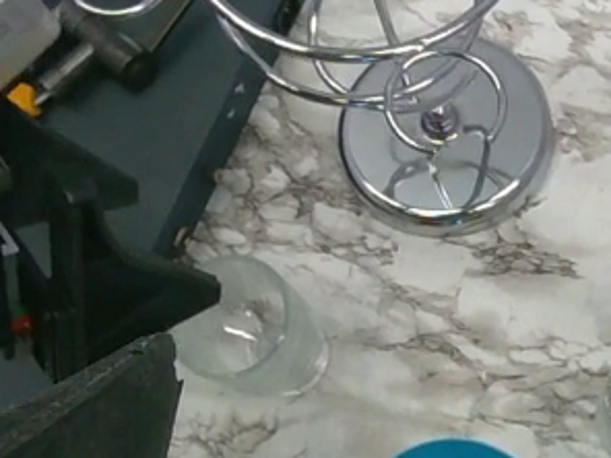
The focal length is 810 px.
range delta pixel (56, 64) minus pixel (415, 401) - 7.7 cm
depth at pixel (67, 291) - 30.8 cm
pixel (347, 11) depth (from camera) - 61.2 cm
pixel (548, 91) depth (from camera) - 54.8 cm
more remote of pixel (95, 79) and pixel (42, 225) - pixel (95, 79)
